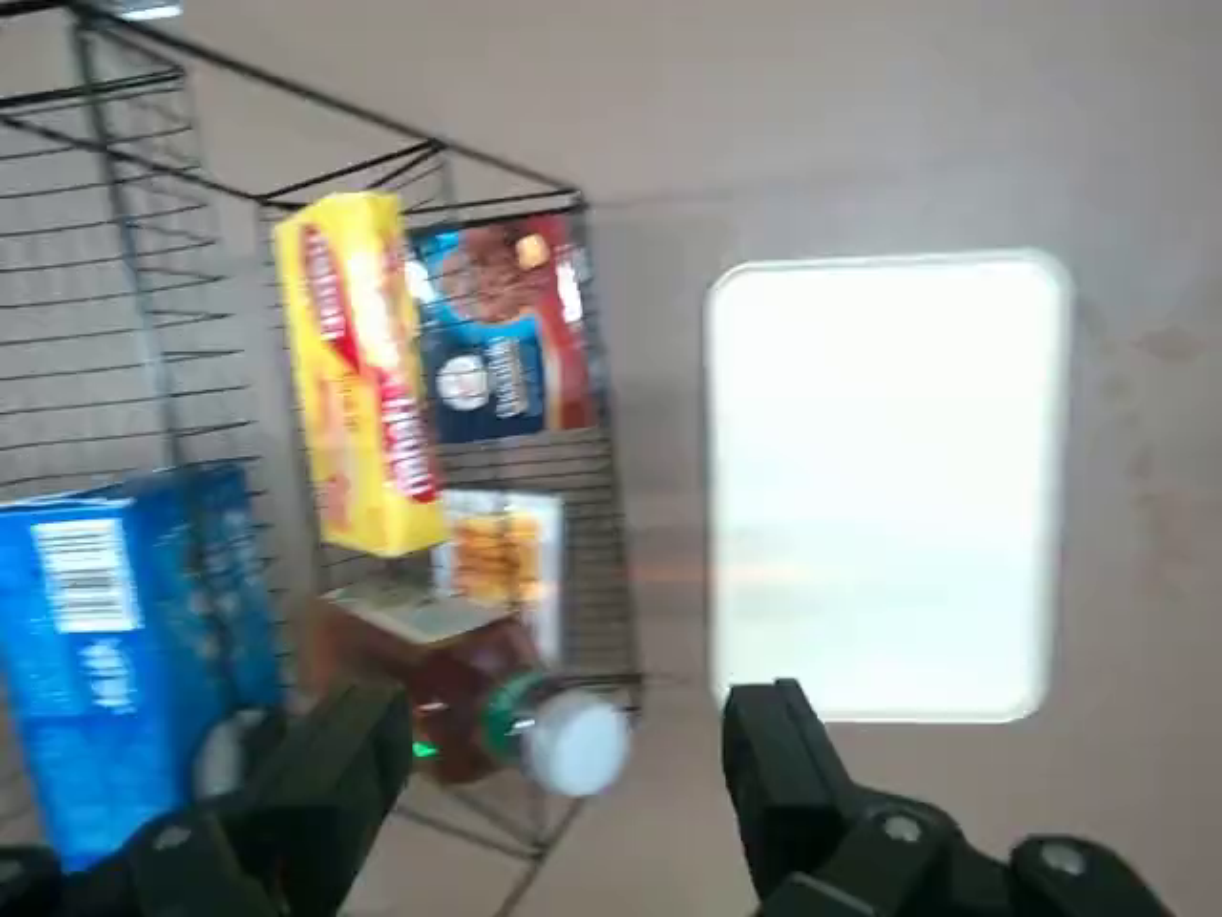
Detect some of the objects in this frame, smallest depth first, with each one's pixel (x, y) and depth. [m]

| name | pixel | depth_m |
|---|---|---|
| brown bottle | [474, 679] | 0.337 |
| yellow box | [352, 319] | 0.403 |
| blue box | [505, 350] | 0.543 |
| black wire basket | [71, 419] | 0.663 |

